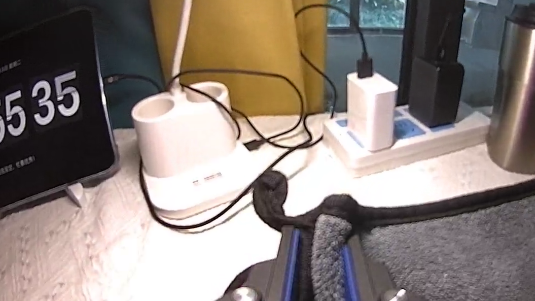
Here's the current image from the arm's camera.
Tell me the actual length of the white charger. Reply in plain English. About 66 millimeters.
What's the z-distance of the desk lamp from the camera? Reply in plain English. The desk lamp sits about 259 millimeters away.
